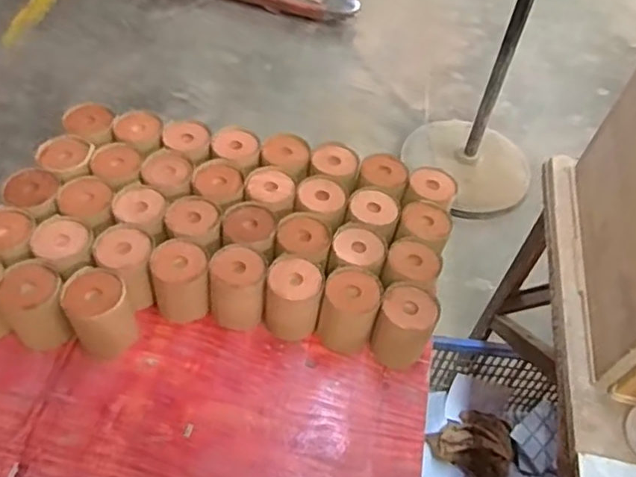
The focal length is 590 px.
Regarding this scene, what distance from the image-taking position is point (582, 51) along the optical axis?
2.27 metres

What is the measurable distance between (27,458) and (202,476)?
0.752ft

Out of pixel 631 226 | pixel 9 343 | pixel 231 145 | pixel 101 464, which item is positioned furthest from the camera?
pixel 231 145

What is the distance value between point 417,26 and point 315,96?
72.8 centimetres

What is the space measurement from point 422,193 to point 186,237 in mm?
393

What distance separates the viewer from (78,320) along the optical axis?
78.9 centimetres

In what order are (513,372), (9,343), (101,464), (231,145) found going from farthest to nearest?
(513,372), (231,145), (9,343), (101,464)

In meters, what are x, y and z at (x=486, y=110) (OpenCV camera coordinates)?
(0.457, -0.346, 1.625)

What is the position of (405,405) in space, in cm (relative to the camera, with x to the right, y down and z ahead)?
(12.7, 24.6, 85.2)

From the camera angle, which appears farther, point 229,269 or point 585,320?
point 229,269

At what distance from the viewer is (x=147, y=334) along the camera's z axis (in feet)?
2.90

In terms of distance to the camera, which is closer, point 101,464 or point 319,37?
point 101,464

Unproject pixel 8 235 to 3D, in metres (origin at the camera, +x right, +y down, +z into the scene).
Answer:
(-0.450, -0.003, 0.848)

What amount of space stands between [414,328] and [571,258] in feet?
0.73

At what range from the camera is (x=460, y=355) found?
3.937 ft

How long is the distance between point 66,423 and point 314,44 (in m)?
1.72

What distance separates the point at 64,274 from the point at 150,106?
1.16 metres

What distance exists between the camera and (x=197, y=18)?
7.230 ft

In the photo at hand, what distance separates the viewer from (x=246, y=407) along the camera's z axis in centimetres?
81.9

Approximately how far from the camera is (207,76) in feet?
6.58

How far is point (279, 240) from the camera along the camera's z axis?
88.5 cm

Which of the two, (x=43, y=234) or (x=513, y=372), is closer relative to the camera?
(x=43, y=234)

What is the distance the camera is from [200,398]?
821 mm
